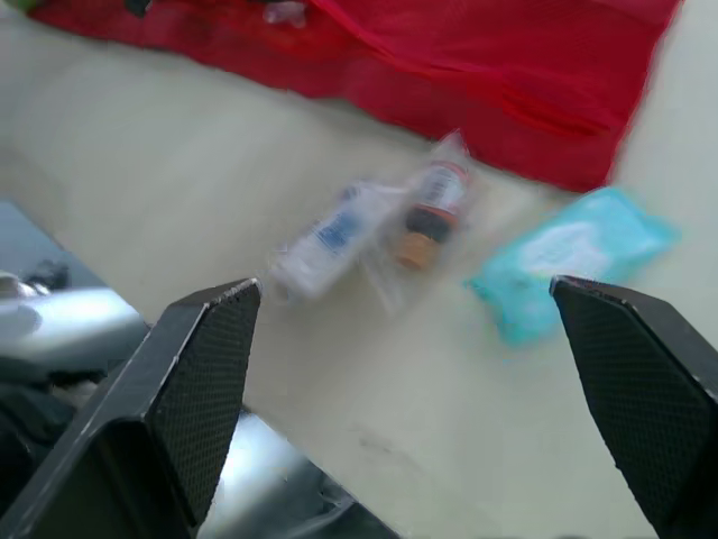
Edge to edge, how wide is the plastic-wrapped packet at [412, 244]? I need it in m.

0.031 m or so.

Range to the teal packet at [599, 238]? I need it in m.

Its depth is about 0.184 m.

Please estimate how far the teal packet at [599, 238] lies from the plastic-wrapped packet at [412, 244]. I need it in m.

It comes to 0.085 m.

